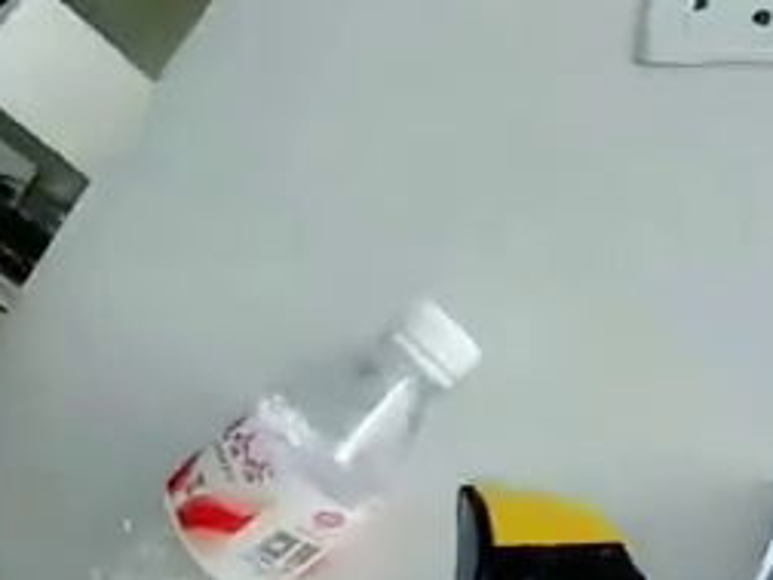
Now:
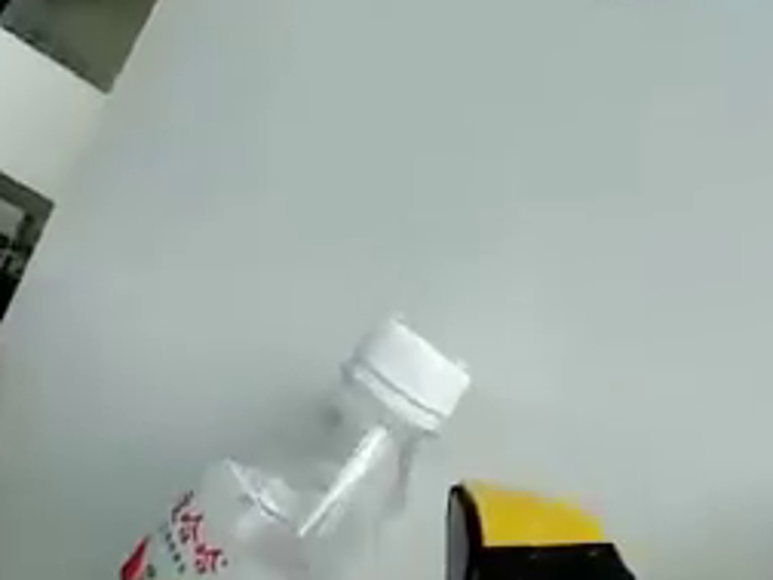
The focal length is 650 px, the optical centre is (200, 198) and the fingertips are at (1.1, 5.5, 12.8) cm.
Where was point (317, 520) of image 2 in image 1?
[350, 447]
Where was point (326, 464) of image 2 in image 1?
[356, 410]
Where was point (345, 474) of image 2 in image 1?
[374, 413]
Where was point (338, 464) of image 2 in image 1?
[368, 408]
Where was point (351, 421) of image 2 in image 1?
[384, 374]
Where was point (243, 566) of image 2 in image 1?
[287, 478]
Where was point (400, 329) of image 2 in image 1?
[431, 309]
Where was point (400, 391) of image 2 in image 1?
[427, 353]
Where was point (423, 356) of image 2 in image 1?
[447, 331]
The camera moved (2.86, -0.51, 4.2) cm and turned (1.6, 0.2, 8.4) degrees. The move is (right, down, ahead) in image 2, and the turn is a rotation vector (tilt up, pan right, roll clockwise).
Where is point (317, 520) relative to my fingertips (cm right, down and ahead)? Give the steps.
In image 1: (350, 447)
Lens distortion: too large to triangulate
Estimated depth ~ 14.7 cm
Right of the camera ~ 2.9 cm
Down from the camera ~ 8.1 cm
Offset = (right, down, depth) - fingertips = (2.9, 8.1, 14.7) - (1.1, 5.5, 12.8) = (1.8, 2.6, 1.9) cm
Between the fingers? no
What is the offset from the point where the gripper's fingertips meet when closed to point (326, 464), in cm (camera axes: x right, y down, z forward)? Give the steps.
In image 1: (356, 410)
Lens distortion: too large to triangulate
Estimated depth ~ 15.5 cm
Right of the camera ~ 3.2 cm
Down from the camera ~ 6.9 cm
Offset = (right, down, depth) - fingertips = (3.2, 6.9, 15.5) - (1.1, 5.5, 12.8) = (2.1, 1.4, 2.7) cm
Between the fingers? no
